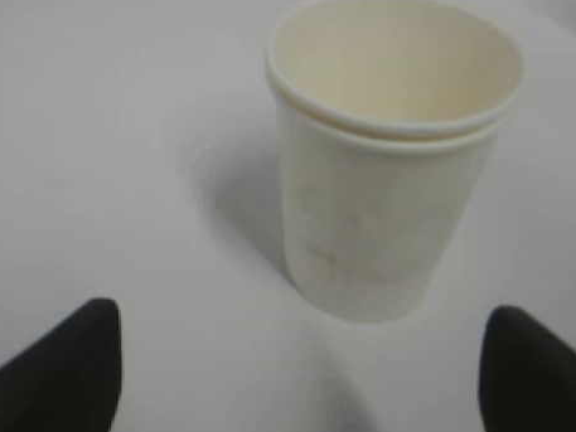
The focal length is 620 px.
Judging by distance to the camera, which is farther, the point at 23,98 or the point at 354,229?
the point at 23,98

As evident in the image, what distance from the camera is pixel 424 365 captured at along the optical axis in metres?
0.187

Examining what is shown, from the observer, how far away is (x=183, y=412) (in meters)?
0.173

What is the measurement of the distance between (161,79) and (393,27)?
144 millimetres

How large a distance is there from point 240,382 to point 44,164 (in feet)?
0.416

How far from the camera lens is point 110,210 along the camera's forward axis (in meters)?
0.230

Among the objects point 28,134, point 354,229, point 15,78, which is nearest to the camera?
point 354,229

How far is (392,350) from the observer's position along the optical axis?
190mm

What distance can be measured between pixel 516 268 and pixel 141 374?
0.128 m

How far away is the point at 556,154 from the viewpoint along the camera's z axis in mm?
267

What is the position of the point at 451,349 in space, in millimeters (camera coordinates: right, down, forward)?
(50, 40, 192)

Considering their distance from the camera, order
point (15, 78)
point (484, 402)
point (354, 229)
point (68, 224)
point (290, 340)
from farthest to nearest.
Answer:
point (15, 78) > point (68, 224) > point (290, 340) > point (354, 229) > point (484, 402)

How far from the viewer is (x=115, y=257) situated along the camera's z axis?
0.698 feet

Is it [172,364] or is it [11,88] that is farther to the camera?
[11,88]

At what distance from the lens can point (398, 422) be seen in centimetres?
17.3

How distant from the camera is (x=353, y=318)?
0.643 feet

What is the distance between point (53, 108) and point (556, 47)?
0.266m

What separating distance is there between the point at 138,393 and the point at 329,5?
0.125 metres

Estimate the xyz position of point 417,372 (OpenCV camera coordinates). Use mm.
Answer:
(38, 45, 185)

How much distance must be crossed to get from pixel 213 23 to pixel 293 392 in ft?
0.772

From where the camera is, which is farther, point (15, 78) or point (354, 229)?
point (15, 78)

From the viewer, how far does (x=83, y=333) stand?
0.337 ft

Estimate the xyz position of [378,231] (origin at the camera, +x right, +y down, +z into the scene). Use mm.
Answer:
(25, 4, 171)
